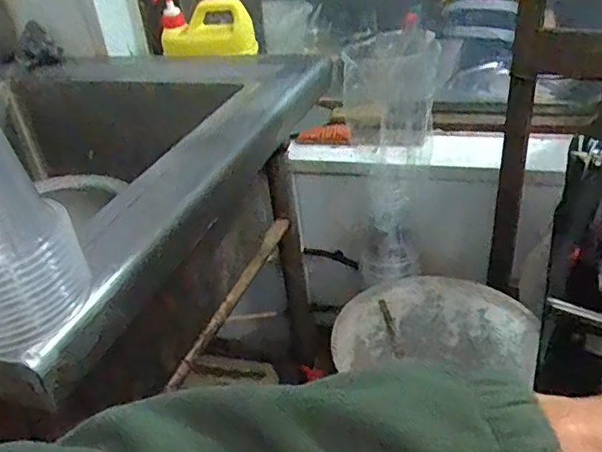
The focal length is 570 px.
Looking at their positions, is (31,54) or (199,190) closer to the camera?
(199,190)

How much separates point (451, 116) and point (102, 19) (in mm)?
663

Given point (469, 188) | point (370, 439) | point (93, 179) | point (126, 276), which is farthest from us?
point (469, 188)

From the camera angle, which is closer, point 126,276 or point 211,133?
point 126,276

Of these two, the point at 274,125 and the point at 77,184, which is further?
the point at 77,184

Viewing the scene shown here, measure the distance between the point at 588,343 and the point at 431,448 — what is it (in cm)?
31.5

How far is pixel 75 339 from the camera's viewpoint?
1.203 feet

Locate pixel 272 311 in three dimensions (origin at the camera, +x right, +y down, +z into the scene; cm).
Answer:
(-5.2, 15.7, 103.8)

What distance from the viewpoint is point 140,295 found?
0.425m

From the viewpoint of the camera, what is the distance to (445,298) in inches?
25.96

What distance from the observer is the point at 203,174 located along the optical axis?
54.1 centimetres

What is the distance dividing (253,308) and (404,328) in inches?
15.44

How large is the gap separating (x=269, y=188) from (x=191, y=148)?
0.351 m

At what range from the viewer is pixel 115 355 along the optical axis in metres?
0.518

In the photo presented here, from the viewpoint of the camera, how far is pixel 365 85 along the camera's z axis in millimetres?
798

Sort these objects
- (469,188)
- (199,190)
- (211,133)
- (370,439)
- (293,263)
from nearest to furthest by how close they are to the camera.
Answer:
1. (370,439)
2. (199,190)
3. (211,133)
4. (469,188)
5. (293,263)

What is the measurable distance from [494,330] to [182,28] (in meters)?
0.737

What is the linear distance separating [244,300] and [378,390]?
773 millimetres

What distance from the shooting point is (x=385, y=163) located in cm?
82.9

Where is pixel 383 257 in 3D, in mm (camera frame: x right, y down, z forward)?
(130, 49, 896)

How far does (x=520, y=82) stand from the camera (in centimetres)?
70.8

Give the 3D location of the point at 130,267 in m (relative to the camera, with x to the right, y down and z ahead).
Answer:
(-0.126, 0.031, 0.417)

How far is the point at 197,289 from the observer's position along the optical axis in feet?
2.129
